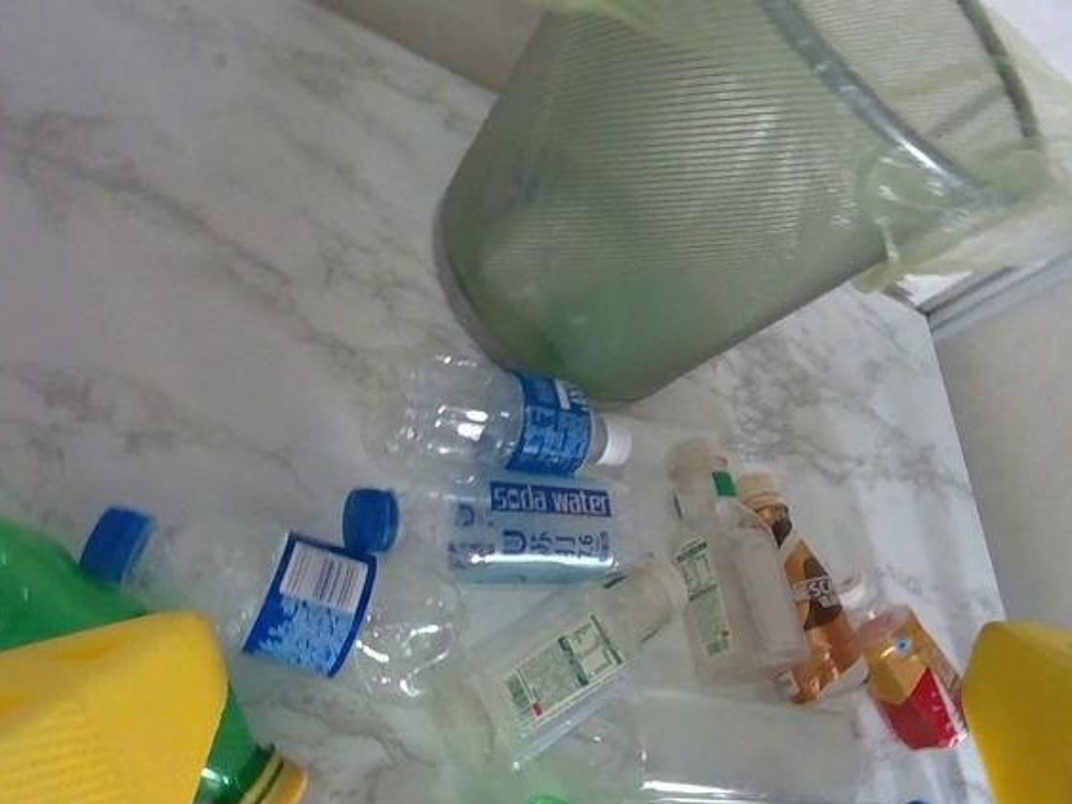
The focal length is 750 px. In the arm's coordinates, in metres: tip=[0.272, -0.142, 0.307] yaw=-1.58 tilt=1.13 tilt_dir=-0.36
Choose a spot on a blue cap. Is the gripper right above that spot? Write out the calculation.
Blue cap: at (117, 542)
Spot straight below the gripper: (178, 764)
Error right in the picture: about -0.048 m
Error up in the picture: about 0.079 m
Picture right, in the arm's axes = (cos(yaw), sin(yaw)) = (cos(-1.58), sin(-1.58)) = (-0.009, -1.000)
Picture up, in the arm's axes = (-sin(yaw), cos(yaw)) = (1.000, -0.009)
Move = error right * picture right + error up * picture up = -0.048 * (-0.009, -1.000) + 0.079 * (1.000, -0.009) = (0.079, 0.047) m
New position = tip + move = (0.272, -0.142) + (0.079, 0.047) = (0.351, -0.095) m
Distance to move = sqrt(0.079^2 + 0.047^2) = 0.092 m
Lined up (within 0.02 m)? 0.092 >= 0.02, so no
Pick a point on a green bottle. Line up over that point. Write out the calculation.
Green bottle: at (37, 597)
Spot straight below the gripper: (178, 764)
Error right in the picture: about -0.066 m
Error up in the picture: about 0.051 m
Picture right, in the arm's axes = (cos(yaw), sin(yaw)) = (cos(-1.58), sin(-1.58)) = (-0.009, -1.000)
Picture up, in the arm's axes = (-sin(yaw), cos(yaw)) = (1.000, -0.009)
Move = error right * picture right + error up * picture up = -0.066 * (-0.009, -1.000) + 0.051 * (1.000, -0.009) = (0.052, 0.066) m
New position = tip + move = (0.272, -0.142) + (0.052, 0.066) = (0.324, -0.076) m
Distance to move = sqrt(0.052^2 + 0.066^2) = 0.084 m
Lined up to begin with (within 0.02 m)? 0.084 >= 0.02, so no
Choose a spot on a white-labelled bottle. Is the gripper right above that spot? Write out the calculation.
White-labelled bottle: at (743, 622)
Spot straight below the gripper: (178, 764)
Error right in the picture: about 0.288 m
Error up in the picture: about 0.093 m
Picture right, in the arm's axes = (cos(yaw), sin(yaw)) = (cos(-1.58), sin(-1.58)) = (-0.009, -1.000)
Picture up, in the arm's axes = (-sin(yaw), cos(yaw)) = (1.000, -0.009)
Move = error right * picture right + error up * picture up = 0.288 * (-0.009, -1.000) + 0.093 * (1.000, -0.009) = (0.090, -0.289) m
New position = tip + move = (0.272, -0.142) + (0.090, -0.289) = (0.362, -0.431) m
Distance to move = sqrt(0.090^2 + (-0.289)^2) = 0.303 m
Lined up (within 0.02 m)? 0.303 >= 0.02, so no
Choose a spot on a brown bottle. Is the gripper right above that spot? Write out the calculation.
Brown bottle: at (836, 669)
Spot straight below the gripper: (178, 764)
Error right in the picture: about 0.361 m
Error up in the picture: about 0.071 m
Picture right, in the arm's axes = (cos(yaw), sin(yaw)) = (cos(-1.58), sin(-1.58)) = (-0.009, -1.000)
Picture up, in the arm's axes = (-sin(yaw), cos(yaw)) = (1.000, -0.009)
Move = error right * picture right + error up * picture up = 0.361 * (-0.009, -1.000) + 0.071 * (1.000, -0.009) = (0.068, -0.362) m
New position = tip + move = (0.272, -0.142) + (0.068, -0.362) = (0.340, -0.504) m
Distance to move = sqrt(0.068^2 + (-0.362)^2) = 0.368 m
Lined up (within 0.02 m)? 0.368 >= 0.02, so no
